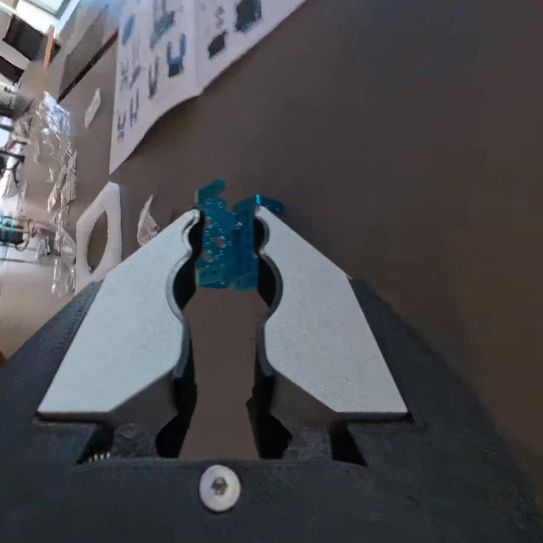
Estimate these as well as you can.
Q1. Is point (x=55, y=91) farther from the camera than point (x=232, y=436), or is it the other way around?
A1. point (x=55, y=91)

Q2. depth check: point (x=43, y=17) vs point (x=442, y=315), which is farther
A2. point (x=43, y=17)

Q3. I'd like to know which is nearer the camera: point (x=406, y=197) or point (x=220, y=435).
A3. point (x=406, y=197)

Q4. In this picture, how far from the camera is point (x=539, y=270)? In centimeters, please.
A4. 14.6 centimetres

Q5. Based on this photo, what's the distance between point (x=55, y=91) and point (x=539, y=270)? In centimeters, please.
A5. 97.5 centimetres

